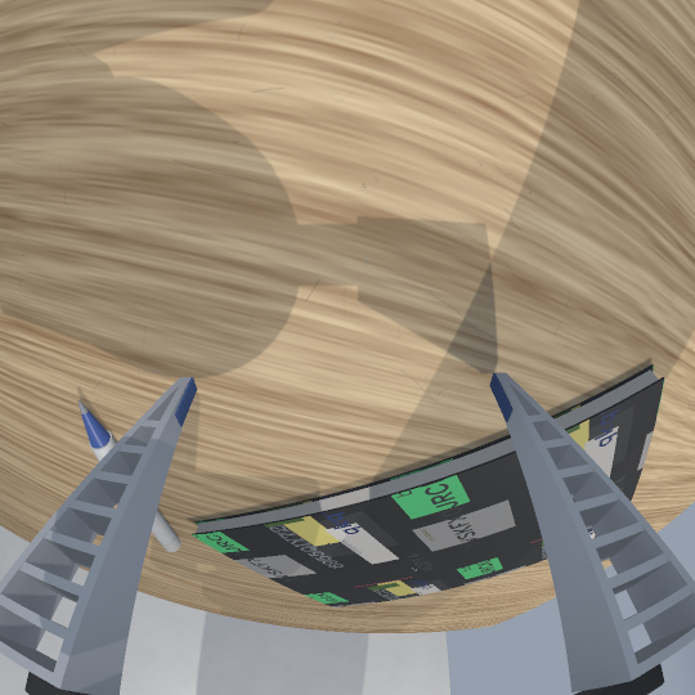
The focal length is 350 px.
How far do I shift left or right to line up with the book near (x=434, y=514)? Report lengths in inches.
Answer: 1.7 inches right
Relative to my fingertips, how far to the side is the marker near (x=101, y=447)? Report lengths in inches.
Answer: 4.1 inches left
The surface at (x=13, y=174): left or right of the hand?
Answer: left
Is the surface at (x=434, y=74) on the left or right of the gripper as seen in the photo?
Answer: right
